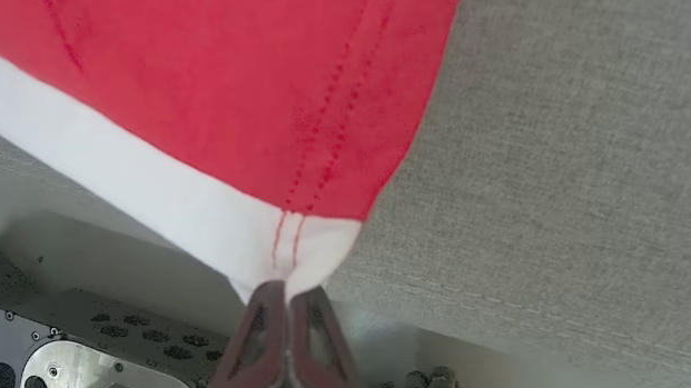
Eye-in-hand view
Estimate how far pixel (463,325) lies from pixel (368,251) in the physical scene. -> 1.5 inches
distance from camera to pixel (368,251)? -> 6.8 inches
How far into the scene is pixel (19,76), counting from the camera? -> 6.5 inches
